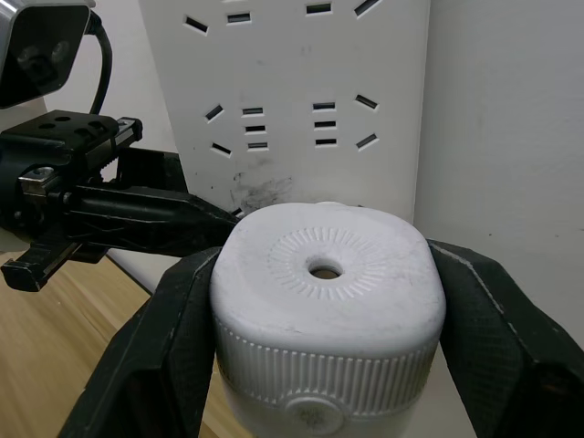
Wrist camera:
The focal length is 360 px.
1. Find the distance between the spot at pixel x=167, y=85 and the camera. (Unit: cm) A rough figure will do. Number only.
11
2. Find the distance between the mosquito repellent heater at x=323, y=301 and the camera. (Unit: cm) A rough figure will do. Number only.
8
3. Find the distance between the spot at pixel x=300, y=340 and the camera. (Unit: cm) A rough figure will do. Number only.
7
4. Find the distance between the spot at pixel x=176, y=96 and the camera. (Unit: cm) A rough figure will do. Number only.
12
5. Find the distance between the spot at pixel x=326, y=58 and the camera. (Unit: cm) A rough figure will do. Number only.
11
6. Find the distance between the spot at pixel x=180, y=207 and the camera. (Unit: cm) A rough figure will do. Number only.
13
